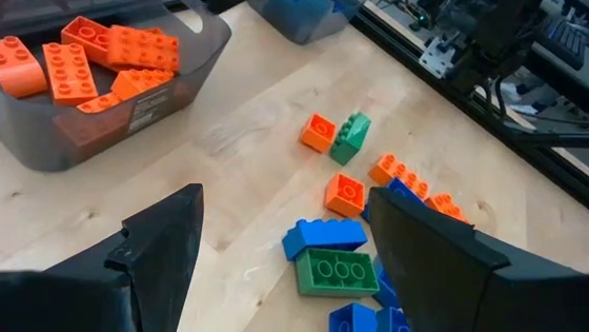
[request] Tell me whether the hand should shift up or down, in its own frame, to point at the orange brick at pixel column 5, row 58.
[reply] In gripper coordinates, the vertical direction toward the orange brick at pixel column 5, row 58 is up.
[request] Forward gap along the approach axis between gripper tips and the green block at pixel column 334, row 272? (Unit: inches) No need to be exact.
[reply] Ignoring sideways offset, the green block at pixel column 334, row 272 is ahead of the fingertips along the gripper's pointing direction by 5 in.
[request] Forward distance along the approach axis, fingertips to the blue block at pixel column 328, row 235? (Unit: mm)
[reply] Along the gripper's pointing direction, the blue block at pixel column 328, row 235 lies ahead of the fingertips by 142 mm.
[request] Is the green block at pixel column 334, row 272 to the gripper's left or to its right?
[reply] In this image, the green block at pixel column 334, row 272 sits on the gripper's right.
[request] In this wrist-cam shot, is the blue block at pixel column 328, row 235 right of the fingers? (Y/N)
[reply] Y
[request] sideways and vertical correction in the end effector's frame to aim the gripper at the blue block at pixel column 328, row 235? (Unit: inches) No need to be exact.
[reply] To center the blue block at pixel column 328, row 235 on the tool axis, the gripper moves 2 in right and 4 in down.
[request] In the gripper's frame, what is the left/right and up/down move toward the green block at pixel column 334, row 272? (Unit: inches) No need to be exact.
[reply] The in-plane displacement from the gripper axis to the green block at pixel column 334, row 272 amounts to 2 in right and 5 in down.
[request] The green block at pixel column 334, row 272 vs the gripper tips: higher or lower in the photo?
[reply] In the photo, the green block at pixel column 334, row 272 appears lower than the gripper tips.
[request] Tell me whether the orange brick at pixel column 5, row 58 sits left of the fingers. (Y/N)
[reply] Y
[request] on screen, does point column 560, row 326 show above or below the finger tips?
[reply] Point column 560, row 326 appears below the finger tips in the picture.
